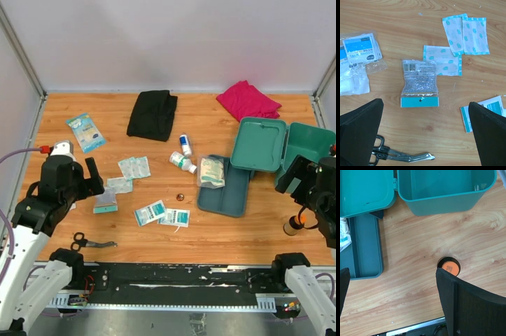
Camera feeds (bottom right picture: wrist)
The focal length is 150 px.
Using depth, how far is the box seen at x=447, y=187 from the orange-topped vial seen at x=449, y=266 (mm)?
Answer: Roughly 210 millimeters in a straight line.
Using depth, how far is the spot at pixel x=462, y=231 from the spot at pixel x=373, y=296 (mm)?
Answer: Roughly 283 millimeters in a straight line.
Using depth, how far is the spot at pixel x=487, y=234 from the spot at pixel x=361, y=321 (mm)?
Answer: Roughly 393 millimeters in a straight line.
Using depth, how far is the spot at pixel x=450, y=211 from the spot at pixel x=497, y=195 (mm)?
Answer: Roughly 112 millimeters in a straight line.
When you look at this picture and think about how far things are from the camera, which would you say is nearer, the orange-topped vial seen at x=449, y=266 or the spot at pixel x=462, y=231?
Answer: Closer: the orange-topped vial seen at x=449, y=266
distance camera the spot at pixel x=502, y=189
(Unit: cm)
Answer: 36.8 centimeters, roughly.
